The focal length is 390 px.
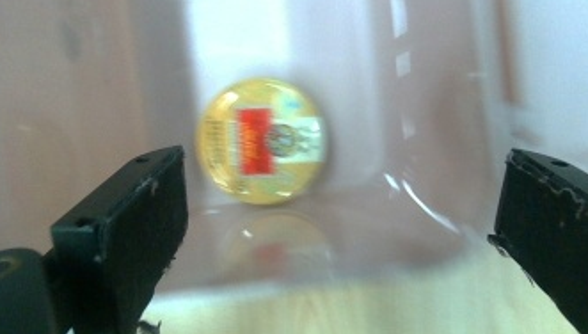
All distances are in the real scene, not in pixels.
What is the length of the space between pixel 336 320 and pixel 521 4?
0.23 meters

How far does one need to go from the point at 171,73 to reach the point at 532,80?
22.2 cm

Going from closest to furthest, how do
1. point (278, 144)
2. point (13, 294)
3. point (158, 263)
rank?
point (13, 294)
point (158, 263)
point (278, 144)

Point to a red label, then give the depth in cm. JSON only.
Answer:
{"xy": [262, 143], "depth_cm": 22.1}

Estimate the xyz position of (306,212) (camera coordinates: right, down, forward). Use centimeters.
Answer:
(0.8, 2.8, 24.2)

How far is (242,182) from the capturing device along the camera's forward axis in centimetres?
22.5

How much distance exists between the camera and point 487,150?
9.36 inches

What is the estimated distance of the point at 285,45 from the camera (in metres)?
0.23

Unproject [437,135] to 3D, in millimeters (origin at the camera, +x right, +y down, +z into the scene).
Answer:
(89, -19, 237)

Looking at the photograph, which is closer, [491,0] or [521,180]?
[521,180]

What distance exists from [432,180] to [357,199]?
48mm

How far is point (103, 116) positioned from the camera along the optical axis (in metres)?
0.23

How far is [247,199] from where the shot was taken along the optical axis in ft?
0.74

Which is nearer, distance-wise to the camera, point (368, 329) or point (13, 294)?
point (13, 294)

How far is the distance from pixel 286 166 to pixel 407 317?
0.13m

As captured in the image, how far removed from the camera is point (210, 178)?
239 mm

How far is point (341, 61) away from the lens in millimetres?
232

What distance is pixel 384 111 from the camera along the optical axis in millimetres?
235
